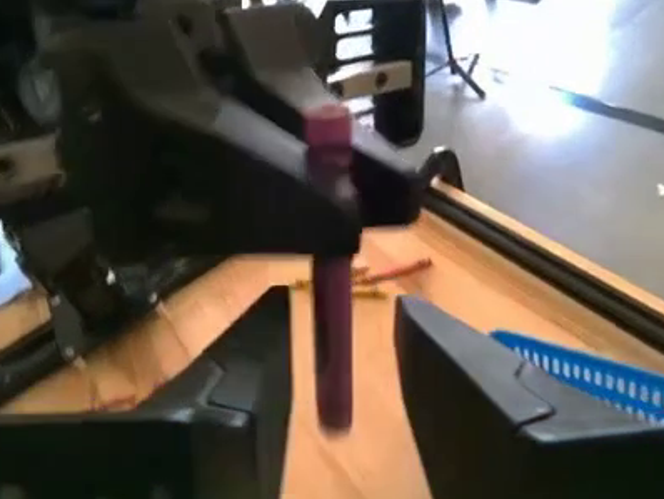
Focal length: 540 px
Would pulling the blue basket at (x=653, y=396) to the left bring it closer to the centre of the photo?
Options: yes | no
yes
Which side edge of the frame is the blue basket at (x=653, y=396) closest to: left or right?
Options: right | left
right
